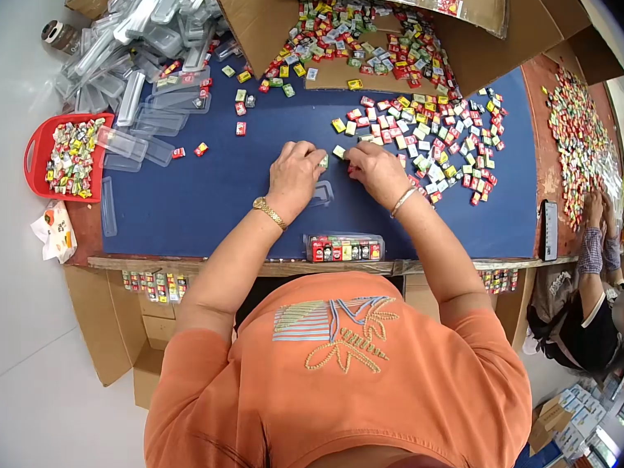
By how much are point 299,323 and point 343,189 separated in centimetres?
27.3

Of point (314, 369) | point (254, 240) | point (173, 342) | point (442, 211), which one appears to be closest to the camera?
point (314, 369)

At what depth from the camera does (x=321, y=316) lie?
0.887 ft

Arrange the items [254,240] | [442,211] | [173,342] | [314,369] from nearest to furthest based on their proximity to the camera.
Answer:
[314,369] → [173,342] → [254,240] → [442,211]

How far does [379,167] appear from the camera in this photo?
0.37 metres

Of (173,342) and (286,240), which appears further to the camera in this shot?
(286,240)

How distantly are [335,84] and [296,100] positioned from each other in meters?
0.08

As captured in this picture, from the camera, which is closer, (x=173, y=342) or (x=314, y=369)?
(x=314, y=369)

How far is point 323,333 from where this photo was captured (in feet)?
0.82

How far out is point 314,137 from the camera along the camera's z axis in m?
0.45

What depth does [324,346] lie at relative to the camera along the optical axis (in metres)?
0.24

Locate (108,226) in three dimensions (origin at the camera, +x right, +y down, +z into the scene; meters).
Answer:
(-0.464, -0.021, 0.443)

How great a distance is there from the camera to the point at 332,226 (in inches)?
18.22

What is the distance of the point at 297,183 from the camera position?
1.265 feet

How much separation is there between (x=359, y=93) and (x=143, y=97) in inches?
18.32

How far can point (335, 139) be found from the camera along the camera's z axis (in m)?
0.45

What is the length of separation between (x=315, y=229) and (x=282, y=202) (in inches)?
4.21

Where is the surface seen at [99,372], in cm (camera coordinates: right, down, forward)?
(-67.1, 44.1, 49.6)

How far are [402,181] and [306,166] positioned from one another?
15.1cm

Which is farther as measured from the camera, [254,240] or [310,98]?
[310,98]

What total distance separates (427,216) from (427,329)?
18.3 cm

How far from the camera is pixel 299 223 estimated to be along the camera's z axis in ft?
1.53

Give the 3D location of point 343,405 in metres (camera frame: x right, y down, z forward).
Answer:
(0.028, 0.139, 0.171)
